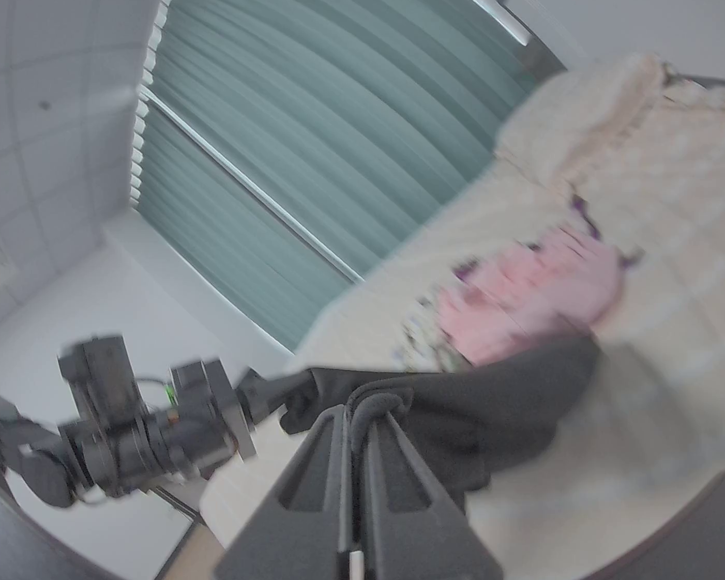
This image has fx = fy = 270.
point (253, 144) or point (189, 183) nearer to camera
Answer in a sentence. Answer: Out of point (253, 144) and point (189, 183), closest to the camera is point (253, 144).
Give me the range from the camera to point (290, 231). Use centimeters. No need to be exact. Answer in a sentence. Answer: Point (290, 231) is at a depth of 205 centimeters.
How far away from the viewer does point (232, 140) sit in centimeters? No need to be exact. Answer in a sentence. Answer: From where the picture was taken, point (232, 140) is about 168 centimeters away.
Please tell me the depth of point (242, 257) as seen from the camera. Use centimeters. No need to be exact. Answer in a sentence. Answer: The picture puts point (242, 257) at a depth of 242 centimeters.
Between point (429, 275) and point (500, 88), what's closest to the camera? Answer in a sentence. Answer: Of the two, point (429, 275) and point (500, 88), the one nearest the camera is point (429, 275).
